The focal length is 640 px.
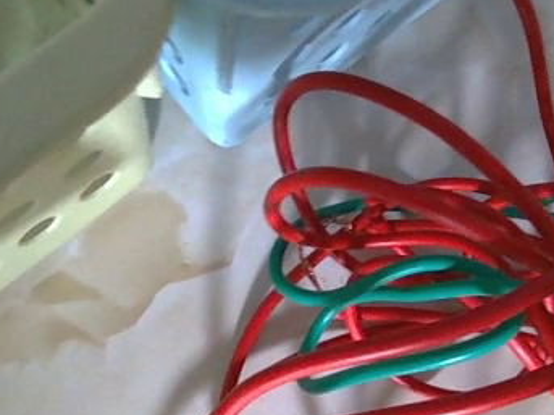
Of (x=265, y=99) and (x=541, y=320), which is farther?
(x=265, y=99)

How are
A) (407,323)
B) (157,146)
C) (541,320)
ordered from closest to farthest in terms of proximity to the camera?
1. (541,320)
2. (407,323)
3. (157,146)

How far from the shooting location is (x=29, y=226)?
121 mm

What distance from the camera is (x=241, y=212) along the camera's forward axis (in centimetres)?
15.7

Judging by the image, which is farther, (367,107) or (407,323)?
(367,107)

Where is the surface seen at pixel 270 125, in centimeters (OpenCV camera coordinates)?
(-0.1, -2.1, 16.3)

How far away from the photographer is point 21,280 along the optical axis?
0.15 meters

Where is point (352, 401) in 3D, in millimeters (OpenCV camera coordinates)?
(18, 46, 147)

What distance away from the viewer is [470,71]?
171 millimetres

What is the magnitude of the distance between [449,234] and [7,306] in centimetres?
10.0

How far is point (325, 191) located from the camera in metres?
0.16

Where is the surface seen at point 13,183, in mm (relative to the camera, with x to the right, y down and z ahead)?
(-29, -3, 72)

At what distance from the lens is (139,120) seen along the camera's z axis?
0.12 meters

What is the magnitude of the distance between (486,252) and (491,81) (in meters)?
0.07

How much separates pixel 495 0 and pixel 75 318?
0.14 meters

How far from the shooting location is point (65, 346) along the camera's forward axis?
14.6 centimetres

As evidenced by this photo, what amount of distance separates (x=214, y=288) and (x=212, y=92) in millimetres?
50

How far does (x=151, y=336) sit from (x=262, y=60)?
0.232ft

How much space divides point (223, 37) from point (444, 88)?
0.298 ft

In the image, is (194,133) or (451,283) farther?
(194,133)

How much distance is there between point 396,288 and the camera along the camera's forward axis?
0.414 feet

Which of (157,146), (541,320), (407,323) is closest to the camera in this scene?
(541,320)

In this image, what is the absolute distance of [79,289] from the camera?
14.9 centimetres
